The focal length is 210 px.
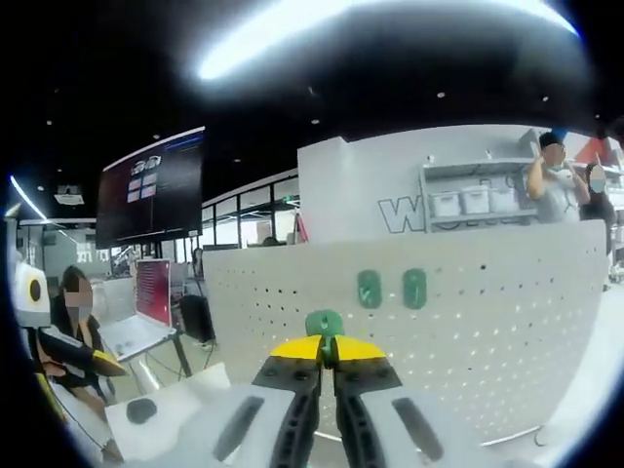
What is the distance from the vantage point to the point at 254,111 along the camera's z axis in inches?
80.42

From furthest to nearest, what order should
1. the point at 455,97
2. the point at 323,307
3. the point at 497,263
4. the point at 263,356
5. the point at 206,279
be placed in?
the point at 455,97
the point at 206,279
the point at 263,356
the point at 323,307
the point at 497,263

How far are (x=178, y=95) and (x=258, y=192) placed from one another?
3122 millimetres

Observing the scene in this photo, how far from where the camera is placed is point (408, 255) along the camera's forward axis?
0.205 metres

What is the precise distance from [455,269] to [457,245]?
25 mm

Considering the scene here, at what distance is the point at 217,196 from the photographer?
515.8cm

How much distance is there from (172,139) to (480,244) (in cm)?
82.2

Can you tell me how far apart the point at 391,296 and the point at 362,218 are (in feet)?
8.683

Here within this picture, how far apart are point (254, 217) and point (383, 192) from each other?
3012mm

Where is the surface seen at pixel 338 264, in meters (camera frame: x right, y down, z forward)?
(0.017, 0.029, 0.241)

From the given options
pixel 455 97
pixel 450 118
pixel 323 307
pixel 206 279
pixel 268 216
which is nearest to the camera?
pixel 323 307

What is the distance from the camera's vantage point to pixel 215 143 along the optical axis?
256.2 cm

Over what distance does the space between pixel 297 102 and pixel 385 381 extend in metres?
2.544

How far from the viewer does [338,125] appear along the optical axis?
248.6cm

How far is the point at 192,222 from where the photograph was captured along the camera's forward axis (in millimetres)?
500

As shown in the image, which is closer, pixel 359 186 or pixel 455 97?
pixel 455 97

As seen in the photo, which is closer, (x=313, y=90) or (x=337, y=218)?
(x=313, y=90)

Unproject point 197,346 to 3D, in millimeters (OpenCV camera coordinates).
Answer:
(-1680, 1417, 2081)

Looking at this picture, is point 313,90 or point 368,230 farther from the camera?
point 368,230

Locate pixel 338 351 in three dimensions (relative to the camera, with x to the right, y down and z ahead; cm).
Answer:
(0.7, 5.2, 8.6)

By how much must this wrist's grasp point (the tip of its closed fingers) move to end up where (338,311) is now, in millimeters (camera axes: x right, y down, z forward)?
(6, 33, 114)

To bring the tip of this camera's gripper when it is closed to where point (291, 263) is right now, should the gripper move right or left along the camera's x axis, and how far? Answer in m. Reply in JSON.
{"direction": "left", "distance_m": 0.056}

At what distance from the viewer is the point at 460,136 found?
207.1 centimetres

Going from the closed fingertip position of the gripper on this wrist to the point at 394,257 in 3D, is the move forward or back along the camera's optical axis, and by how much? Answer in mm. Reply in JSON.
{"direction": "forward", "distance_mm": 84}

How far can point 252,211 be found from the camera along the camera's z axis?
14.990 ft

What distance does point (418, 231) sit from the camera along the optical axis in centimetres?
245.3

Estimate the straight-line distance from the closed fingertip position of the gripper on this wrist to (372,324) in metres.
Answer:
0.115
